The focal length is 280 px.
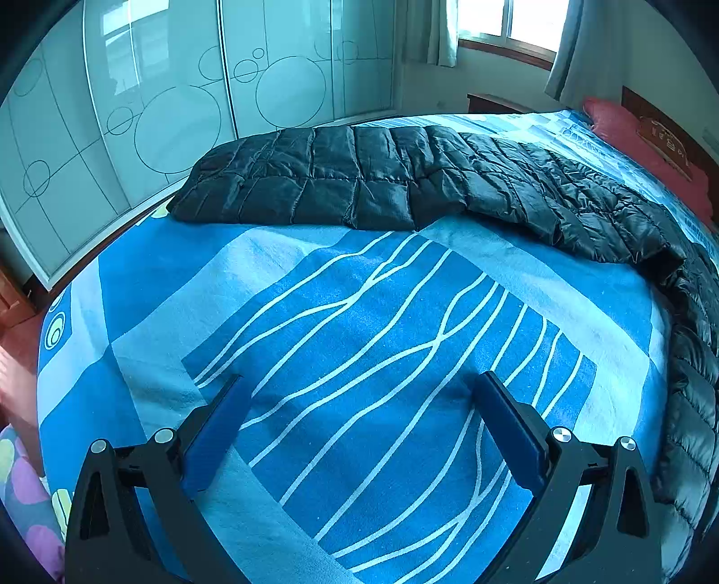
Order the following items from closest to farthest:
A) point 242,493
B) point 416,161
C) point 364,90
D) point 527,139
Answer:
point 242,493 < point 416,161 < point 527,139 < point 364,90

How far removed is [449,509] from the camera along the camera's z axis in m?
0.069

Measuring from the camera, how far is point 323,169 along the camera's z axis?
182mm

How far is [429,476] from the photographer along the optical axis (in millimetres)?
78

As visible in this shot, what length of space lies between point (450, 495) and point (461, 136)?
304 mm

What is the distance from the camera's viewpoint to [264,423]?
0.296 ft

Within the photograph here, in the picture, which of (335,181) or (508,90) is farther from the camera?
(508,90)

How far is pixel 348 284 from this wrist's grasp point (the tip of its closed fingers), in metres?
0.042

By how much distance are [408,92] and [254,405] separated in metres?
2.364

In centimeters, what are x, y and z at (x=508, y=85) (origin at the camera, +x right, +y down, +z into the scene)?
(92.2, -134.9, 114.7)

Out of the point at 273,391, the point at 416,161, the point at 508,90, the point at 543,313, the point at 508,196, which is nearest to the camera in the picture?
the point at 273,391

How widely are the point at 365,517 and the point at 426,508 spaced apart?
0.021 metres

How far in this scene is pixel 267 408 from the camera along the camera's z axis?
0.094 meters

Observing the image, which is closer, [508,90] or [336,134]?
[336,134]

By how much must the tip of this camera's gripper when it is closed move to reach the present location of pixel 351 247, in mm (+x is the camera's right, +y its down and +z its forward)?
(-6, -63, 18)

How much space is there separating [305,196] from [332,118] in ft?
6.175

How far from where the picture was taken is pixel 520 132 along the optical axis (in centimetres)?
35.1

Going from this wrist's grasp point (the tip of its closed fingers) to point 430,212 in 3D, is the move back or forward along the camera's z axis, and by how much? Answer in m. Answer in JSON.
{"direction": "forward", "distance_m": 0.030}

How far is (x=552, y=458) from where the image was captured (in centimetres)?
5.4

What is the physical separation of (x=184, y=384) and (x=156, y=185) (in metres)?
1.569

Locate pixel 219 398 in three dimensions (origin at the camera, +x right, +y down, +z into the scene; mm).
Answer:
(-50, 35, 81)

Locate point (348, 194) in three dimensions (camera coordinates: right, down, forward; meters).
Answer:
(-0.009, -0.067, 0.167)

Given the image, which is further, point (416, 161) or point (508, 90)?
point (508, 90)

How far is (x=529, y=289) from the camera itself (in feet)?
0.429

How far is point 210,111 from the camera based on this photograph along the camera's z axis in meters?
1.035

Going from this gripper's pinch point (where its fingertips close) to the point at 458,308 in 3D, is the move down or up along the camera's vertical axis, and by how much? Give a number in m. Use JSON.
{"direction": "up", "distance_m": 0.030}

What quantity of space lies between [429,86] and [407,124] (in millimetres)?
1905
